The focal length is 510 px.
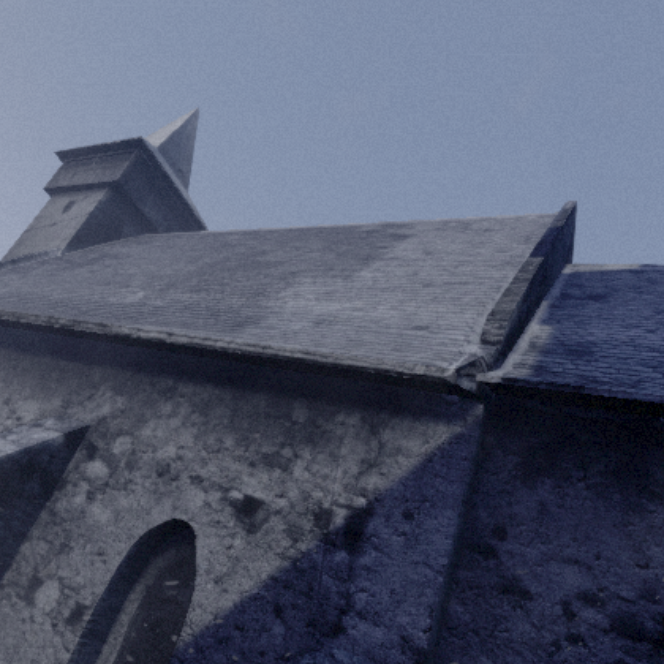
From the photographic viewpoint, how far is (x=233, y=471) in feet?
15.7

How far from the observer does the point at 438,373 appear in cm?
420

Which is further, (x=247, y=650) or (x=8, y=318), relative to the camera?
(x=8, y=318)

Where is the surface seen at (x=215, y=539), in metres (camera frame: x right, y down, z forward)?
(-1.06, 1.88, 4.45)

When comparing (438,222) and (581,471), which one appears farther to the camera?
(438,222)

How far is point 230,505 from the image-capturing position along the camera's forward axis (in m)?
4.60

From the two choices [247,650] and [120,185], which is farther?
[120,185]

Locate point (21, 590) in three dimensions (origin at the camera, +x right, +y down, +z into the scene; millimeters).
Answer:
(-3218, 2675, 4852)

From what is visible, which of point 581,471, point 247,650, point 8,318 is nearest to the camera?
point 247,650

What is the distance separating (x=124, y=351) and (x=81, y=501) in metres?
2.00

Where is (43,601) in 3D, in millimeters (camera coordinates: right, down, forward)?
(-2874, 2682, 4687)

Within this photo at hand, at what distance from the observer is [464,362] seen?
14.2 feet

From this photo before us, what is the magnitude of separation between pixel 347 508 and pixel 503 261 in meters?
4.78

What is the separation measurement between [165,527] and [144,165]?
14.2 metres

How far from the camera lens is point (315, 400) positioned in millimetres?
4943

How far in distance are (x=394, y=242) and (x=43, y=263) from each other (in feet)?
30.9

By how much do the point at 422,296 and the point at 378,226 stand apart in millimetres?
5643

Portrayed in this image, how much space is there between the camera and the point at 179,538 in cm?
497

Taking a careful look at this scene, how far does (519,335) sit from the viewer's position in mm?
5698

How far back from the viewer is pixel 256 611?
3.97m

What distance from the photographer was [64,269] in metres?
11.5

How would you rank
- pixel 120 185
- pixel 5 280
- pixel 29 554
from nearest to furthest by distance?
pixel 29 554
pixel 5 280
pixel 120 185

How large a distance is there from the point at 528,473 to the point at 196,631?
118 inches
